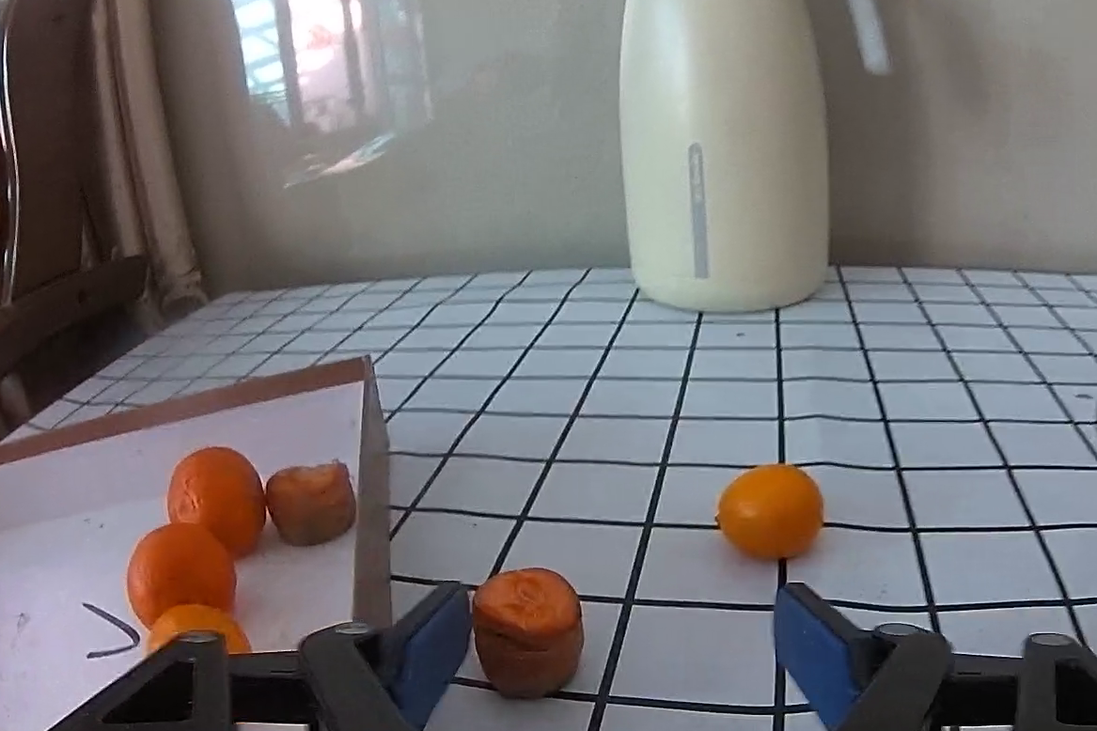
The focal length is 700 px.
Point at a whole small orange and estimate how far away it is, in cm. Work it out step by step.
Position in the image: (772, 505)
Opposite edges: (717, 512), (822, 512)
Apparent span = 822 - 717 = 105 px
True span: about 3.4 cm
Distance = focal length * true span / apparent span = 700 * 3.4 / 105 = 22.7 cm
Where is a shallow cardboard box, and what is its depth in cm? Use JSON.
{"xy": [36, 525], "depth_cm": 25.3}
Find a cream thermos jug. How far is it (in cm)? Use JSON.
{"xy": [719, 80], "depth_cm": 35.9}
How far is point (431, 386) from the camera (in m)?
0.367
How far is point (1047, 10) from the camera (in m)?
0.394
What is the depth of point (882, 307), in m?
0.415
